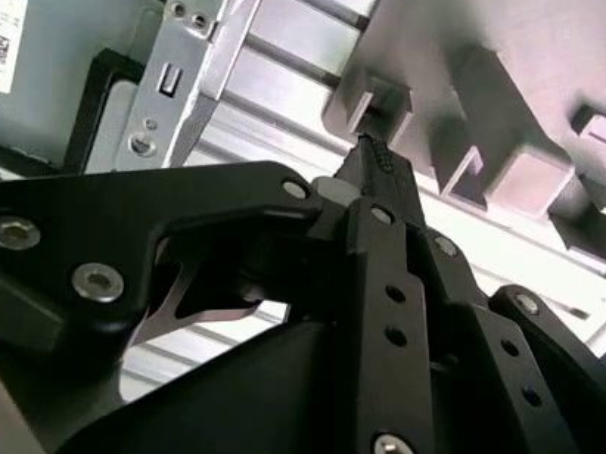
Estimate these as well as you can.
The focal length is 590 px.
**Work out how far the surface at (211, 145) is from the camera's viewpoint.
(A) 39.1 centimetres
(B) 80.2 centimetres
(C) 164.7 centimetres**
A

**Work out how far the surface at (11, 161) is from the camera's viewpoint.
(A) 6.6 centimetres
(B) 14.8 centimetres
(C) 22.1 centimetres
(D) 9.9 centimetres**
C

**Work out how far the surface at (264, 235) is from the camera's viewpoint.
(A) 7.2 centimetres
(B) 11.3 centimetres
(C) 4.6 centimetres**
B

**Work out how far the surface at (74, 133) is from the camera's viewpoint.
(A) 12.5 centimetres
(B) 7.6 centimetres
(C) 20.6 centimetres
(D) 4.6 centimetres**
C

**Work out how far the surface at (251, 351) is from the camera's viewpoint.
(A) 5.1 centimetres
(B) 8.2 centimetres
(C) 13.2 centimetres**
B

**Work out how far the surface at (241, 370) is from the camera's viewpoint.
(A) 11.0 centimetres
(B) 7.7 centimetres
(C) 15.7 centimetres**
B

